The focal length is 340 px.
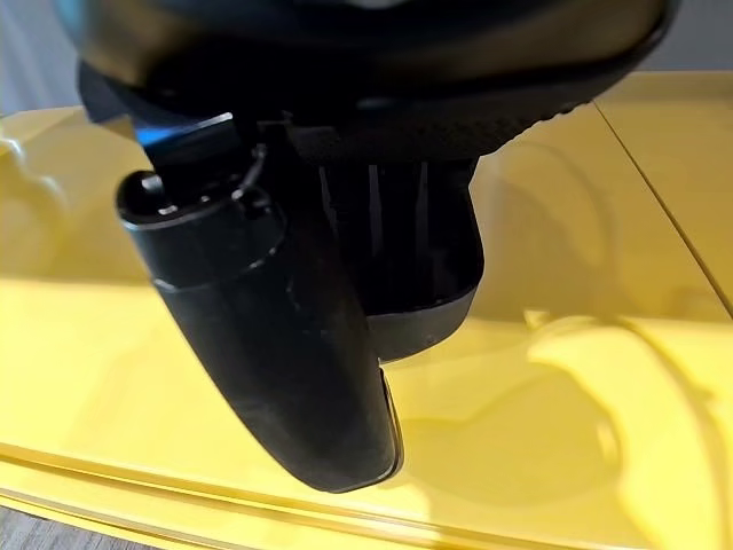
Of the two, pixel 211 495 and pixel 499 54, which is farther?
pixel 211 495

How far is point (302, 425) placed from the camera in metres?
0.067

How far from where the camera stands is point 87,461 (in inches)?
6.00

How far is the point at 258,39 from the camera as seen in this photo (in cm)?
4.1

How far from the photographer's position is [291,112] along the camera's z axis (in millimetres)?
50

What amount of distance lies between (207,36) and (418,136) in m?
0.031

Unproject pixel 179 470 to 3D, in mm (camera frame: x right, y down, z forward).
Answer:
(-78, 78, 144)

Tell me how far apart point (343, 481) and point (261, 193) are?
0.219 ft

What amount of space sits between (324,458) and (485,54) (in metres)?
0.076

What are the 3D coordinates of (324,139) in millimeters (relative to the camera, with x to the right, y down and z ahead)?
(-7, -24, 56)

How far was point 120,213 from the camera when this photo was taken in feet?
0.158

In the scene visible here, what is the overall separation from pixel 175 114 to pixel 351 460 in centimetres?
7.2

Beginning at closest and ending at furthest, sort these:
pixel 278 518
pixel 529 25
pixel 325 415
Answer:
pixel 529 25 < pixel 325 415 < pixel 278 518

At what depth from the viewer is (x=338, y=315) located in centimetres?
6.2

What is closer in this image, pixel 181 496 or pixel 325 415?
pixel 325 415

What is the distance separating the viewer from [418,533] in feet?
0.396

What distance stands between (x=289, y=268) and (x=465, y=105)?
3.5 cm

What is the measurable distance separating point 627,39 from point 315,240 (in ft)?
0.166

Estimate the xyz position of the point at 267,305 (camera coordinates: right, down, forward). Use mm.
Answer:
(-15, 3, 53)

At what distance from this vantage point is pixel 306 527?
4.96 inches

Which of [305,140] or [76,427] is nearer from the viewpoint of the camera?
[305,140]

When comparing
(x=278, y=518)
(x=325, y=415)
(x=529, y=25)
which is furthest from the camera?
(x=278, y=518)

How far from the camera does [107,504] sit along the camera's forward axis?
0.141 m
